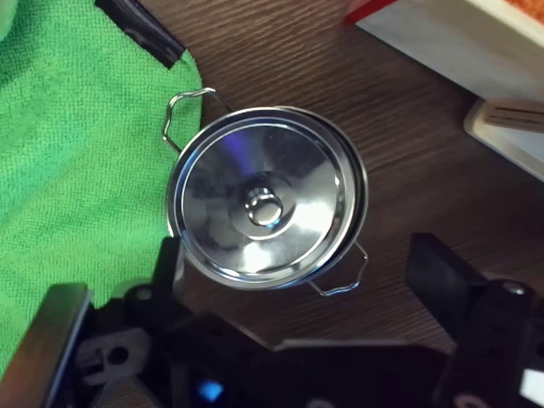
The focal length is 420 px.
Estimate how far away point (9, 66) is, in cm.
21.3
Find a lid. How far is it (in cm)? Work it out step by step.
Pixel: (261, 193)
Edge pixels: (212, 123), (317, 269)
Span in pixels = √((317 - 212)² + (269 - 123)²) = 180 px
Physical span ≈ 8.5 cm
Depth = focal length · physical span / span in pixels = 420 · 8.5 / 180 = 19.8 cm
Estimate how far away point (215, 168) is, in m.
0.192
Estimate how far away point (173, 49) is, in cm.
21.5
